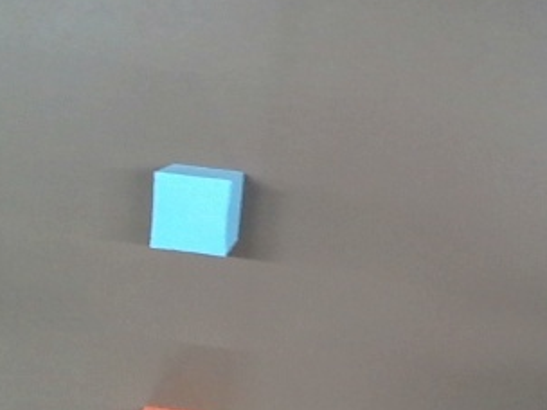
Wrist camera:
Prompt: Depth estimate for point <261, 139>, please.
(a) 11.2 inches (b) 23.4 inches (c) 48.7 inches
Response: (b) 23.4 inches

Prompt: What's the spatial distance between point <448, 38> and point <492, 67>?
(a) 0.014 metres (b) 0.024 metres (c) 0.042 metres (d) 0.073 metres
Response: (c) 0.042 metres

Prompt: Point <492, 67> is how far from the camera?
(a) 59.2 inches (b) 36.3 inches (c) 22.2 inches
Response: (c) 22.2 inches

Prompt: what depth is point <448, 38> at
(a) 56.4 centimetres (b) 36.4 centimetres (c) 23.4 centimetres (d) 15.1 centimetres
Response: (a) 56.4 centimetres

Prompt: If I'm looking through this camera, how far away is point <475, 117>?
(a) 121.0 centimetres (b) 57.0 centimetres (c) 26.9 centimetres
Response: (b) 57.0 centimetres

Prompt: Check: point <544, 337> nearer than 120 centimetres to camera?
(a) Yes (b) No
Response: (a) Yes

